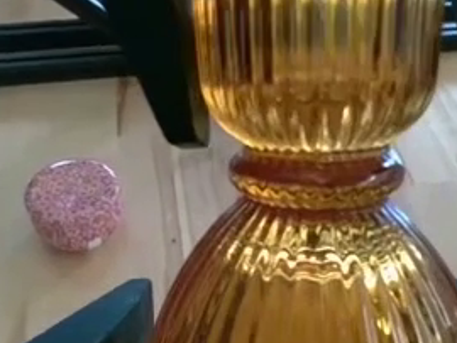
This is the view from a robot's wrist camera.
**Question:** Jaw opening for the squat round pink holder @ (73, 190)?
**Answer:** Probably around 6.1 cm.

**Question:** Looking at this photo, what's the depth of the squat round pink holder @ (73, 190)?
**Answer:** About 36.6 cm from the camera.

